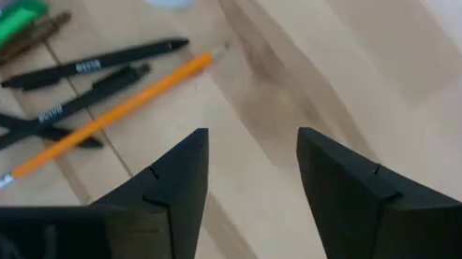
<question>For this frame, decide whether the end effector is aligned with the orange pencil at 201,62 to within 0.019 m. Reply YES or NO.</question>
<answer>NO</answer>
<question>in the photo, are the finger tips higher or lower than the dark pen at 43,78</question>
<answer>lower</answer>
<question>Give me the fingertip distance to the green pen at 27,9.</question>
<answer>0.207 m</answer>
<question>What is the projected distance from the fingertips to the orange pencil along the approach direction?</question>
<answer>0.099 m</answer>
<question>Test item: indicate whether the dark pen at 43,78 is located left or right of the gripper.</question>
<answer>left</answer>
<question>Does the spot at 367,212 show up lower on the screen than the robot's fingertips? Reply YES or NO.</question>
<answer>YES</answer>
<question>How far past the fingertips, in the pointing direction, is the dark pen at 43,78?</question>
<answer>0.111 m</answer>
